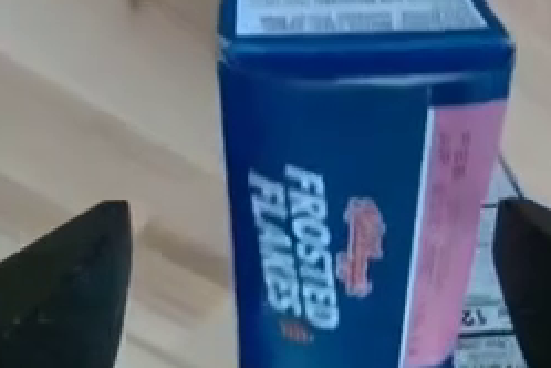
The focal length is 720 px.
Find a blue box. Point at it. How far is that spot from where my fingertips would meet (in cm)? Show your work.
Where the fingertips would meet: at (334, 240), depth ≈ 10.9 cm
Blue box: at (359, 131), depth ≈ 10.5 cm
Forward = object depth − fingertip depth = 10.5 − 10.9 = -0.4 cm
Right of the fingertips ≈ 0.3 cm
Down from the fingertips ≈ -1.6 cm
Total distance = √(forward² + right² + down²) = √((-0.4)² + 0.3² + (-1.6)²) = 1.7 cm
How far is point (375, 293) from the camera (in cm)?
12.1
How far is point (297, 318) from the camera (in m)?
0.125
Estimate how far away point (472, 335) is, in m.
0.181
